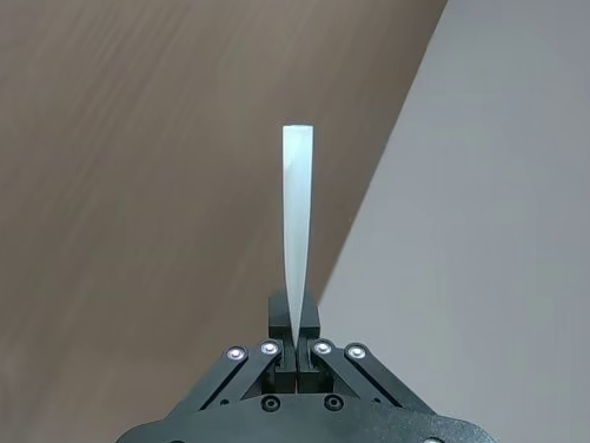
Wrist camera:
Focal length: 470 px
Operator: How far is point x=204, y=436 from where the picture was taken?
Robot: 4.7 inches
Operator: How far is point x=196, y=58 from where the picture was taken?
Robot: 13.1 inches
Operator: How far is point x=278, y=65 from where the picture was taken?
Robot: 15.8 inches
